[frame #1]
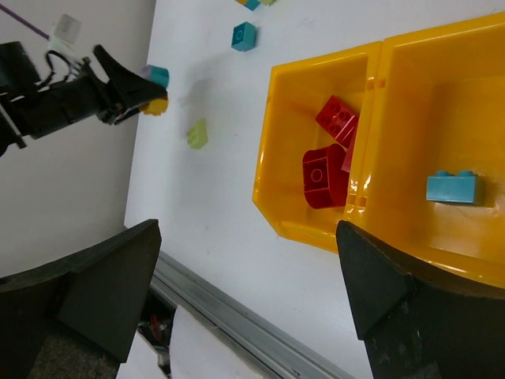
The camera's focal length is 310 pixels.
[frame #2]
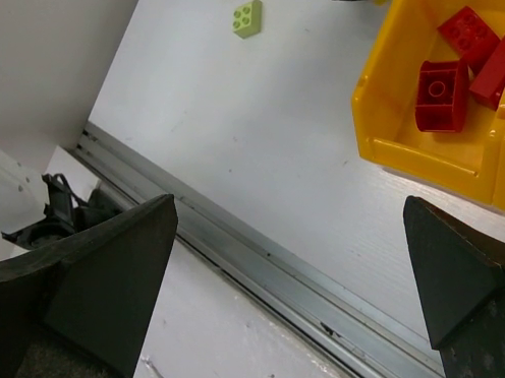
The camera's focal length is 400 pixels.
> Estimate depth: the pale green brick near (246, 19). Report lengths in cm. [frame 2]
52.0
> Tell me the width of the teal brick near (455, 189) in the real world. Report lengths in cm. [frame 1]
2.2
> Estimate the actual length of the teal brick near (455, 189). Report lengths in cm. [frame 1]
3.9
